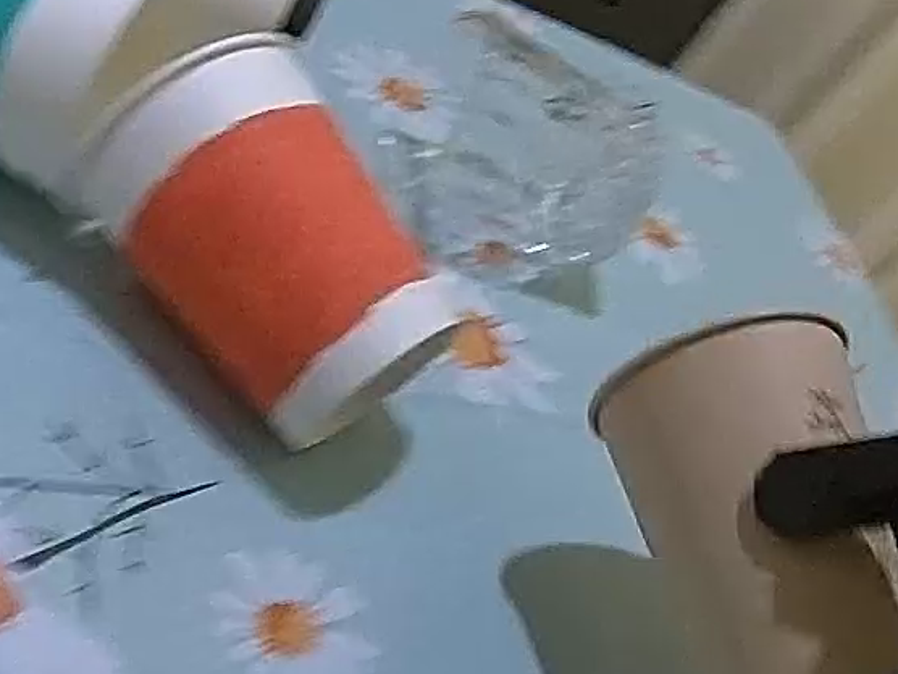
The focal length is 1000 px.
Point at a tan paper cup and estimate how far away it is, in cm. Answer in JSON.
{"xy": [793, 627], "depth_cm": 20.1}
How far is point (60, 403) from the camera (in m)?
0.23
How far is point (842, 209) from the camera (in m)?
1.12
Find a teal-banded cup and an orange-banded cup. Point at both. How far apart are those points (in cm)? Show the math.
Teal-banded cup: pixel (4, 37), depth ≈ 21.9 cm
Orange-banded cup: pixel (228, 183), depth ≈ 22.9 cm
Offset in the image plane ≈ 7.1 cm
Depth offset = 22.9 - 21.9 = 1.0 cm
Total distance = √(offset in the image plane² + depth offset²) = √(7.1² + 1.0²) = 7.2 cm
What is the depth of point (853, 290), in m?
0.55
